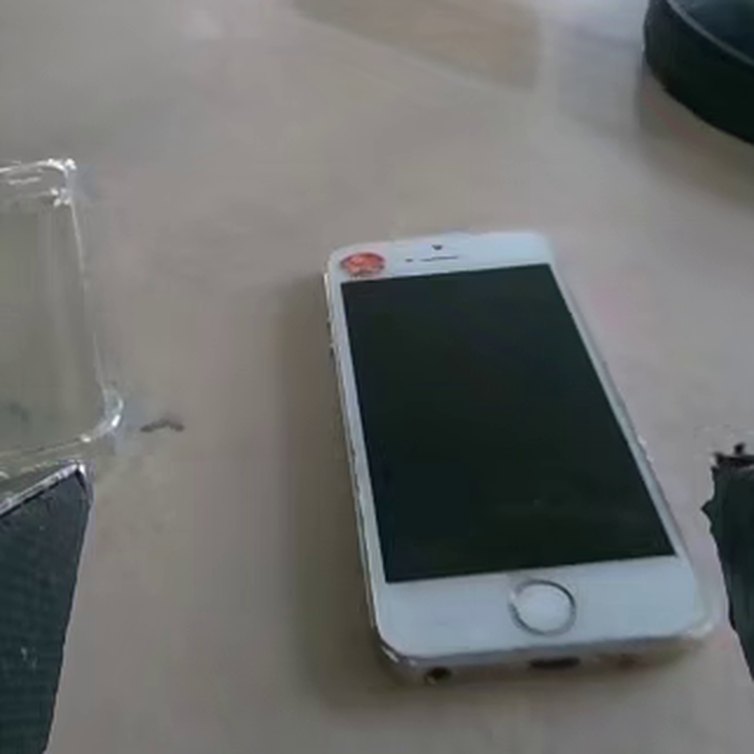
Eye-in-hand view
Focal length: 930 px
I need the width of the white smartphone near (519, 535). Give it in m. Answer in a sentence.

I'd estimate 0.055 m.

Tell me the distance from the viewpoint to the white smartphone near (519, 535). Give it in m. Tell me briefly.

0.164 m from the camera.

